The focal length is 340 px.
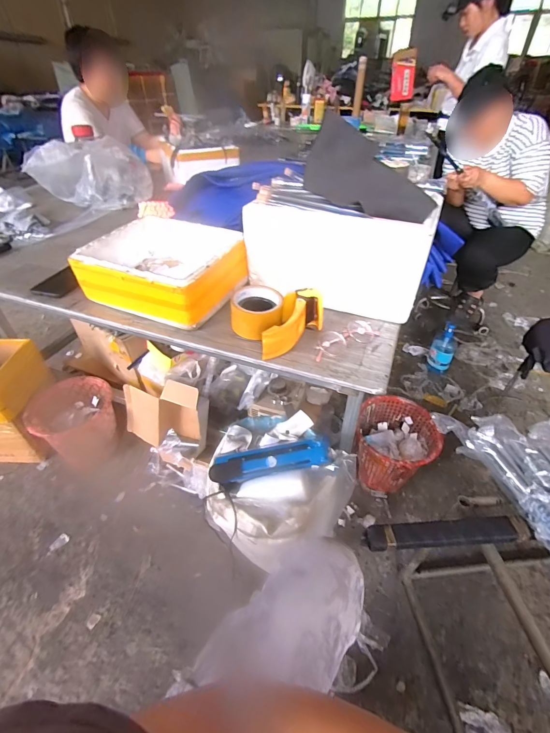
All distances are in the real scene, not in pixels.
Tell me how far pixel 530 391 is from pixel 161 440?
1637mm

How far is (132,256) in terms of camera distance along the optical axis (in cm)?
76.7

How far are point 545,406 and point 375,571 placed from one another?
1.178 meters

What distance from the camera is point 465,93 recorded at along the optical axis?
1.334 metres

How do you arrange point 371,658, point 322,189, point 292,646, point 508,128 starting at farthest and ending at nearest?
point 508,128 > point 371,658 > point 322,189 > point 292,646

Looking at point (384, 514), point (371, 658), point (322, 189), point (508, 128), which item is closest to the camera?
point (322, 189)

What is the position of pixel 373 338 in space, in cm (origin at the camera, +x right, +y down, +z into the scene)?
(17.5, -4.9, 60.8)

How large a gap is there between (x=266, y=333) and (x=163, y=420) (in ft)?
2.664

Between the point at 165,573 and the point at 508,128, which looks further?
the point at 508,128

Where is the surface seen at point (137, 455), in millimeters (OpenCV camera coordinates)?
(-529, 345, 1325)

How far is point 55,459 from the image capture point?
1.341 meters

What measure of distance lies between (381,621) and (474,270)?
1422 mm

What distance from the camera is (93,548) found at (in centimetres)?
110.3

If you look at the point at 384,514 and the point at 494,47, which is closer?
the point at 384,514

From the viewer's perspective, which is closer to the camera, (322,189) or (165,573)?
(322,189)

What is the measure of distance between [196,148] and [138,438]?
3.414ft

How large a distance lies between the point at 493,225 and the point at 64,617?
2099 mm

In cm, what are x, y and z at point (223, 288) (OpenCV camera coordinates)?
(-10.3, -15.7, 68.8)

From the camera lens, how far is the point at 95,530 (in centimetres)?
114.6

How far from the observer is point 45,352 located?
1.638m

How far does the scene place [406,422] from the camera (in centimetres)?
124.3

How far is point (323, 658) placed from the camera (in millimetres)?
465

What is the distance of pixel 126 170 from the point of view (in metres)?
1.182
